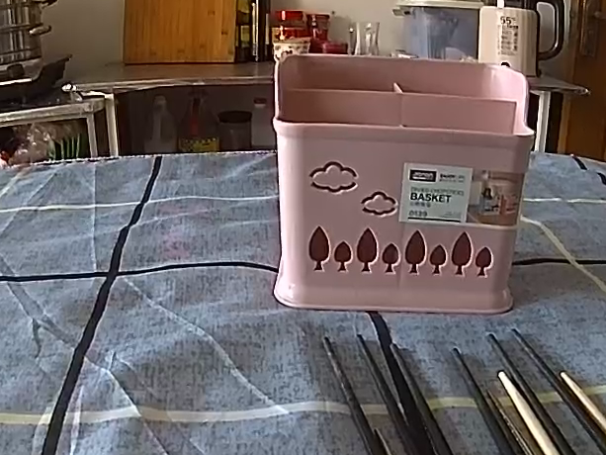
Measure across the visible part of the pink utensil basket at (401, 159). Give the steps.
True size ~ 13.6 cm
Edge pixels: (278, 180), (522, 189)
Apparent size = sqrt((522 - 278)**2 + (189 - 180)**2) = 244 px
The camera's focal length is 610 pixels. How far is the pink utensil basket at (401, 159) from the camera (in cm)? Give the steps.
Depth = focal length * true size / apparent size = 610 * 13.6 / 244 = 34.0 cm
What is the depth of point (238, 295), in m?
0.37
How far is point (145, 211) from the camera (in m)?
0.50
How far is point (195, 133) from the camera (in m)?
1.55
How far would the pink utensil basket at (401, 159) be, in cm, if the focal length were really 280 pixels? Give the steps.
Depth = focal length * true size / apparent size = 280 * 13.6 / 244 = 15.6 cm
